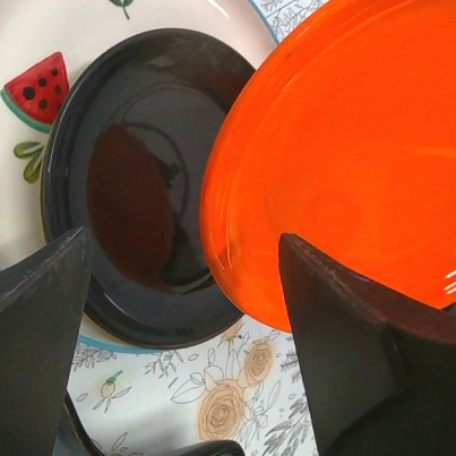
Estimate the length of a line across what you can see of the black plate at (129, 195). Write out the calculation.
Real size ≈ 13.7 cm
Edges: (136, 344), (153, 30)
Size in pixels = sqrt((153 - 136)^2 + (344 - 30)^2) = 314 px
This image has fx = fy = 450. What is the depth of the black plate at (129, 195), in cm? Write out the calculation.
Distance = focal length * real size / size in pixels = 450 * 13.7 / 314 = 19.6 cm
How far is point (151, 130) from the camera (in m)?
0.21
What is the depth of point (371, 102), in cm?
14.3
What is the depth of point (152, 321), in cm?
19.8
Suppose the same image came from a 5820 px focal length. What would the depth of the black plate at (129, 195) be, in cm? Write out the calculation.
Distance = focal length * real size / size in pixels = 5820 * 13.7 / 314 = 253.9 cm
